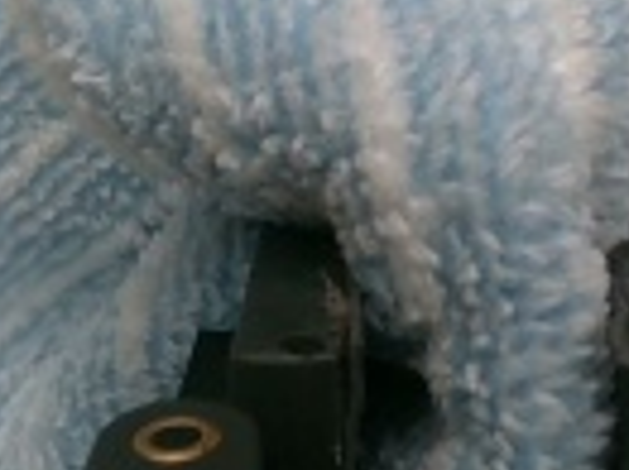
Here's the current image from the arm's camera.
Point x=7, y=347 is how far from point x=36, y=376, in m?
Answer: 0.006 metres
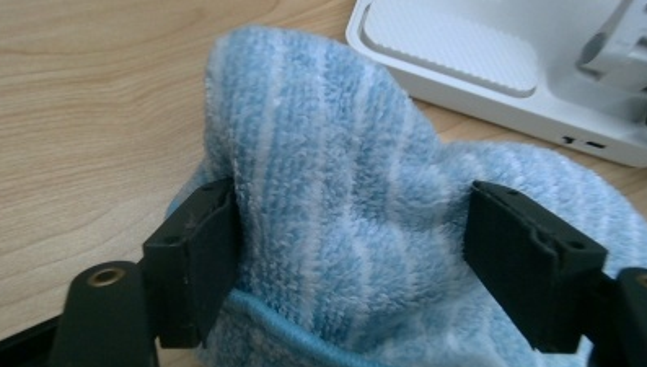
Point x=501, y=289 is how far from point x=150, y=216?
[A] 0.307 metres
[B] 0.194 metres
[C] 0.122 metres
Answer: C
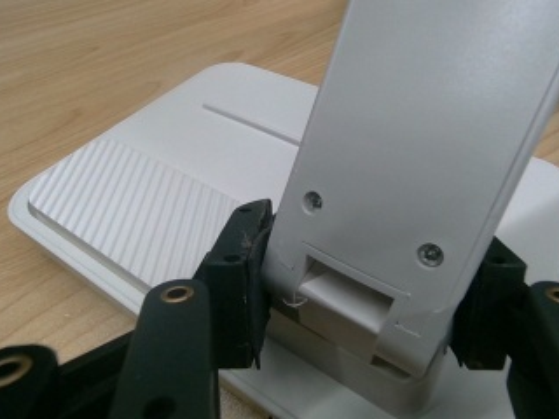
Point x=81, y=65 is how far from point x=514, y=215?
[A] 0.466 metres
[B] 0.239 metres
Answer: B
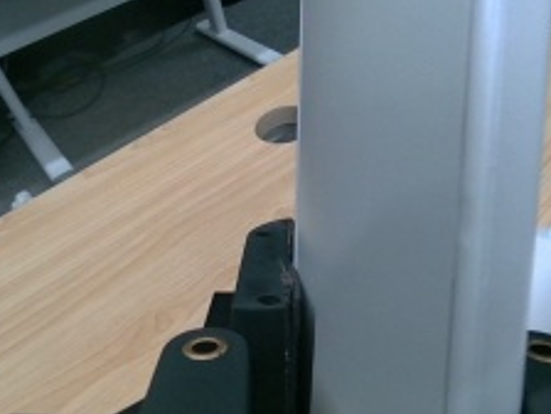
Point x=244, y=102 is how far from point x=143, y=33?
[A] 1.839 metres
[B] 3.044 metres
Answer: A
